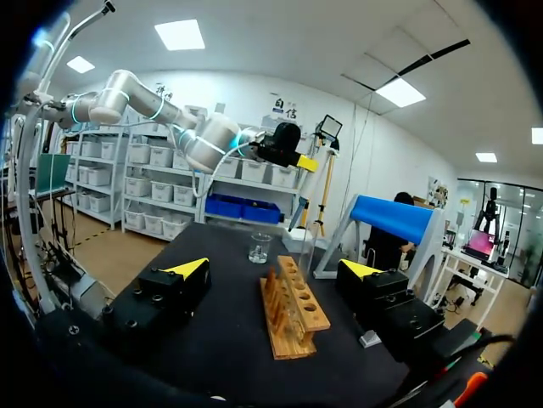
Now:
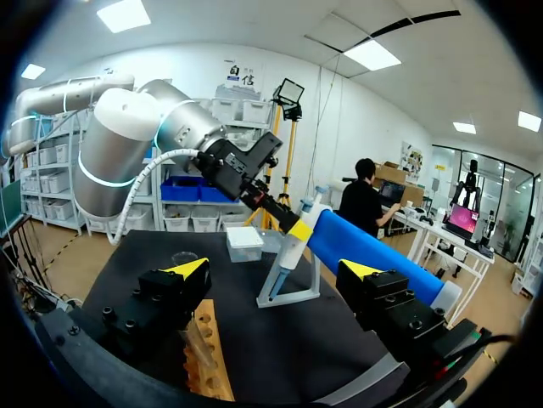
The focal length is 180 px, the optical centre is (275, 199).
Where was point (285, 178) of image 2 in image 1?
[321, 206]
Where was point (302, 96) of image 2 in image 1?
[340, 132]
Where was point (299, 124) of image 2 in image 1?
[336, 158]
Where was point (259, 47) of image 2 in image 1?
[301, 83]
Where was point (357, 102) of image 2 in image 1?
[388, 138]
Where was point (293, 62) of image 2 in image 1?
[331, 99]
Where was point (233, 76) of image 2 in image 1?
[278, 108]
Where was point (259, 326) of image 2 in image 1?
[317, 289]
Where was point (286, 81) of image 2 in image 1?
[327, 117]
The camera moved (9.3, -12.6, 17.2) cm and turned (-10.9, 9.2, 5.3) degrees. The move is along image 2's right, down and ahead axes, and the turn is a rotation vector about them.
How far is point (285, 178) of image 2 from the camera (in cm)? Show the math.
In image 1: (321, 206)
Lens distortion: small
Corrected for the turn = (321, 206) rotated by (10.9, -9.2, -5.3) degrees = (290, 169)
Shift in y = 169 - 178 = -9 px, too small to triangulate
Estimated depth: about 204.7 cm
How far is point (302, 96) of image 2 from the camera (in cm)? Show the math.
In image 1: (340, 132)
Lens distortion: too large to triangulate
Estimated depth: about 228.2 cm
